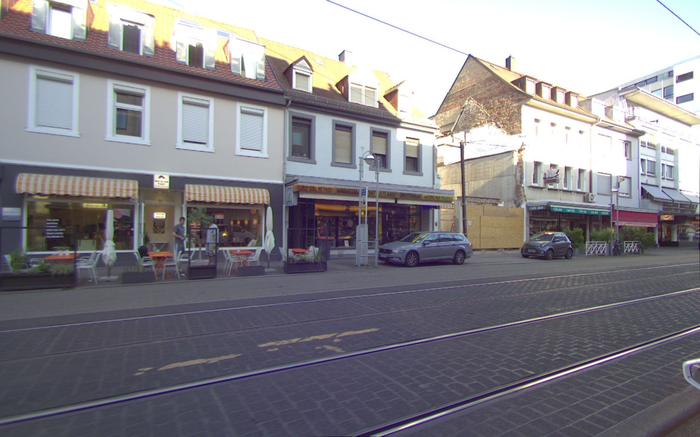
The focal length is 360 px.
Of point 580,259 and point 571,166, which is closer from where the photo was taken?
point 580,259

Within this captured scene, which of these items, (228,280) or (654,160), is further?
(654,160)

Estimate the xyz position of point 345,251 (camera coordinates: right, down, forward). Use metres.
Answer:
(-0.39, 1.50, 18.39)

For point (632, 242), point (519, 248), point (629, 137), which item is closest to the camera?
point (519, 248)

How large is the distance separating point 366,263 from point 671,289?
9467 mm

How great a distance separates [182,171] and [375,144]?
982 centimetres

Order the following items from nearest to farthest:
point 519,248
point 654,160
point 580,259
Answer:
point 580,259, point 519,248, point 654,160

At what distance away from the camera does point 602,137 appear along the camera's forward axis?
31.8 m

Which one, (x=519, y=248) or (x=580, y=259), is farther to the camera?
(x=519, y=248)

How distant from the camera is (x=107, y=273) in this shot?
10.4 meters

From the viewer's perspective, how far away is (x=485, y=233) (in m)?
23.7

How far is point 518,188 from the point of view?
83.9 feet

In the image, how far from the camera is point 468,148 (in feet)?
96.6

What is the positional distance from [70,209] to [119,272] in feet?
33.2

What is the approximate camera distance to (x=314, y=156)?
17490 mm

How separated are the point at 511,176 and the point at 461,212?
6.41 metres

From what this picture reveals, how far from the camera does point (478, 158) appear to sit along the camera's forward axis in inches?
1122

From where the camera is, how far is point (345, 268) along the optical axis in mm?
13176

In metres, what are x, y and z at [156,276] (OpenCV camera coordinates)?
(-5.67, 1.55, 10.36)

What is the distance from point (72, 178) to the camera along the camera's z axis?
12.4 meters

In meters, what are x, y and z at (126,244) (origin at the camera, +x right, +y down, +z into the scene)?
(-8.57, 0.87, 13.61)

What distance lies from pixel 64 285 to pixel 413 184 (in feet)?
47.0

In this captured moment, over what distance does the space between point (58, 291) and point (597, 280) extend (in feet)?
44.7
